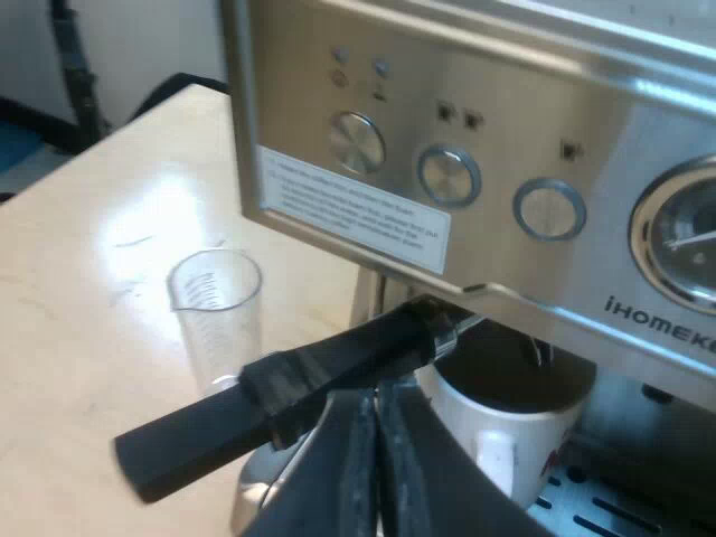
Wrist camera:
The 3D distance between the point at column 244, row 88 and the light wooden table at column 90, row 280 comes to thirty-seven centimetres.
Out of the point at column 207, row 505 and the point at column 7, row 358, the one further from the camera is the point at column 7, row 358.
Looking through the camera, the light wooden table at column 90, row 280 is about fifty-four centimetres away.
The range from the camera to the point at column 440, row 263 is twenty-two centimetres.
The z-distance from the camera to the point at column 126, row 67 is one hundred thirty-five centimetres.
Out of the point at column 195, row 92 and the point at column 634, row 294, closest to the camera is the point at column 634, row 294.
